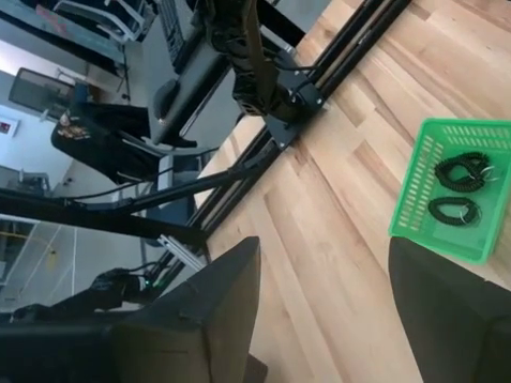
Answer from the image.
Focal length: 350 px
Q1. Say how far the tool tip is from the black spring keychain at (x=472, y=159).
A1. Distance from the fingertips to the black spring keychain at (x=472, y=159): 37.6 centimeters.

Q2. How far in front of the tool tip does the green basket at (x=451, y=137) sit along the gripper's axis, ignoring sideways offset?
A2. The remaining forward travel before the fingers are even with the green basket is 33.0 centimeters.

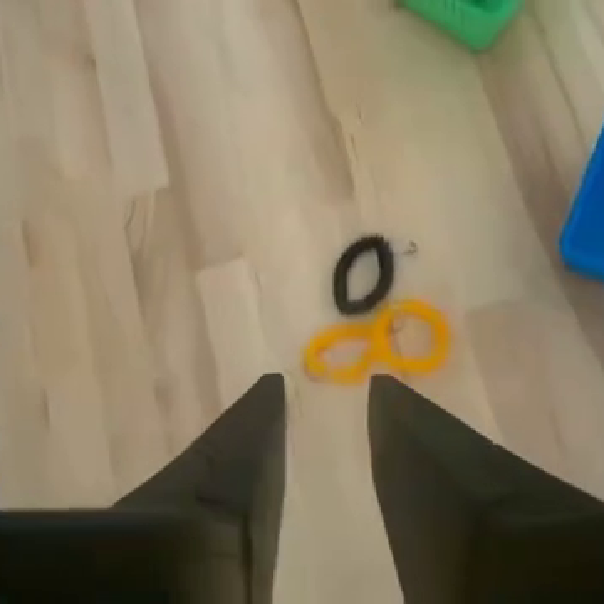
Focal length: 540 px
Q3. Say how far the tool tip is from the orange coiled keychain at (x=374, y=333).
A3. Distance from the fingertips to the orange coiled keychain at (x=374, y=333): 28.4 centimeters.

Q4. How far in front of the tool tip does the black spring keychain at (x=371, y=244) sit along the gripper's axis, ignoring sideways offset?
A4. The remaining forward travel before the fingers are even with the black spring keychain at (x=371, y=244) is 28.9 centimeters.

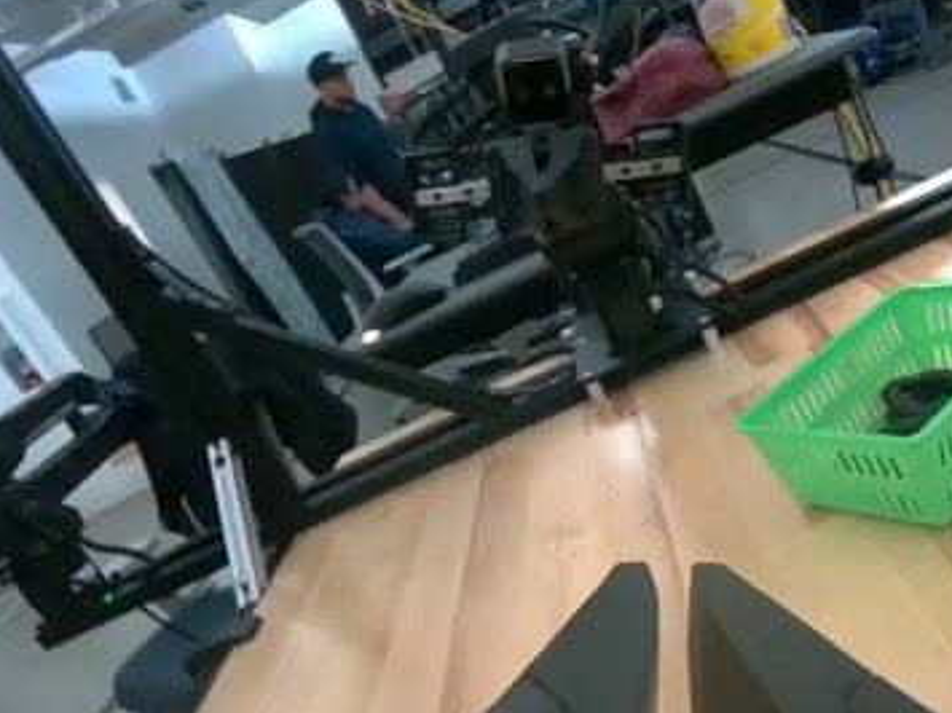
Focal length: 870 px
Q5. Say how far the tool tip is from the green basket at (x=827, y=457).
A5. Distance from the fingertips to the green basket: 30.8 centimeters.

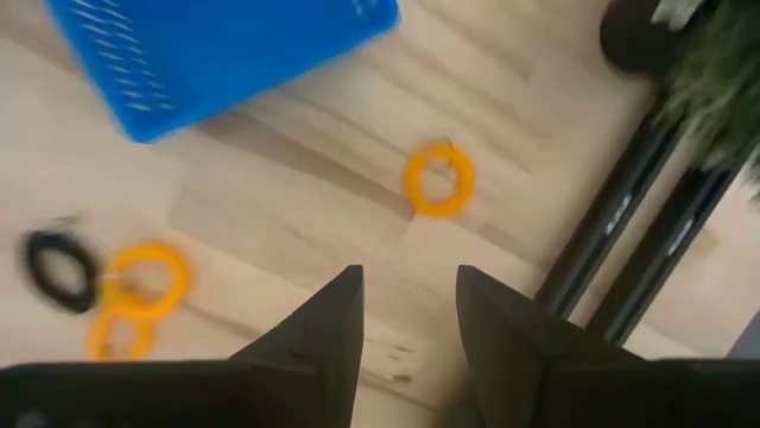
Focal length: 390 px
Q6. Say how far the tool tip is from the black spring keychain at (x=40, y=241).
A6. Distance from the fingertips to the black spring keychain at (x=40, y=241): 27.1 centimeters.

